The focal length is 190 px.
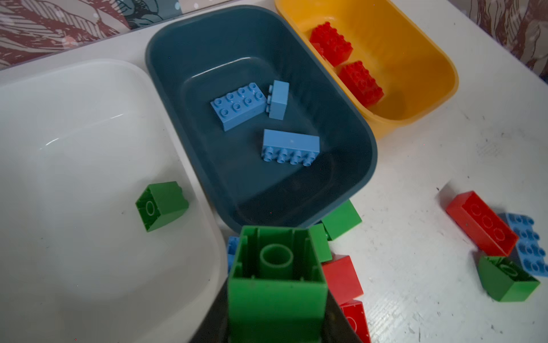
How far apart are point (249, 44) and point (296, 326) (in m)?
0.295

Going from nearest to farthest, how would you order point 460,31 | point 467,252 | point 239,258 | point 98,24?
point 239,258
point 467,252
point 98,24
point 460,31

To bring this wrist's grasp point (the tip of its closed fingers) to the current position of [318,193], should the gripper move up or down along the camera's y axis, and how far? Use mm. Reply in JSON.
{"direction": "up", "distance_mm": 22}

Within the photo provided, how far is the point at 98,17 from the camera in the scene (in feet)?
0.930

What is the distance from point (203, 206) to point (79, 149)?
180 mm

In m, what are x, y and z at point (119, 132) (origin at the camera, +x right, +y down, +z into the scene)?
(-0.179, -0.037, 0.224)

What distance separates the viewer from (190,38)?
0.742 feet

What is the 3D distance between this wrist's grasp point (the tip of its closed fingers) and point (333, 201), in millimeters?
88

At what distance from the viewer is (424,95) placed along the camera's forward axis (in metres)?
0.272

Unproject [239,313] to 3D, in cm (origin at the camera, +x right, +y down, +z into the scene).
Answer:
(-1.1, 4.5, 6.3)

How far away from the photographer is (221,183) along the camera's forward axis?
0.216 m

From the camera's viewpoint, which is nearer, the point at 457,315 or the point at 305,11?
the point at 457,315

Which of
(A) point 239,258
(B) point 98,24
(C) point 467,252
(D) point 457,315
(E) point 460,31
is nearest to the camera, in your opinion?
(A) point 239,258

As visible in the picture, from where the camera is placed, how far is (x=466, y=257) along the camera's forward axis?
8.93 inches

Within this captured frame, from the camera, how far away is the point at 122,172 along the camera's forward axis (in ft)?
0.691

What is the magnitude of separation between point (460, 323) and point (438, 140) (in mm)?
212

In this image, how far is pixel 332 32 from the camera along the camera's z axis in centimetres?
29.9

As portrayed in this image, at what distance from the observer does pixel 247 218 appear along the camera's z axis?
206mm

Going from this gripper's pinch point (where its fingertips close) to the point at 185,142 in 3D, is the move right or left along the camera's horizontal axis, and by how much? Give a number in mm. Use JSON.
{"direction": "left", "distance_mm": 73}

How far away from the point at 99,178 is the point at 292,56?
0.256 m

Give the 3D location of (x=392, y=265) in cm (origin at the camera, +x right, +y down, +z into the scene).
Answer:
(13.3, 10.3, 21.4)

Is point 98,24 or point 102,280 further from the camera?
point 98,24

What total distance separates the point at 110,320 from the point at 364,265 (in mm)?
247

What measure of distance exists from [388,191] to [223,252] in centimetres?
21.3

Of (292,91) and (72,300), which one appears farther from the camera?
(292,91)

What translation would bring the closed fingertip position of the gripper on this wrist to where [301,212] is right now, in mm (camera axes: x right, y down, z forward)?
(33, -4, 120)

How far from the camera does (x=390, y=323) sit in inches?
7.64
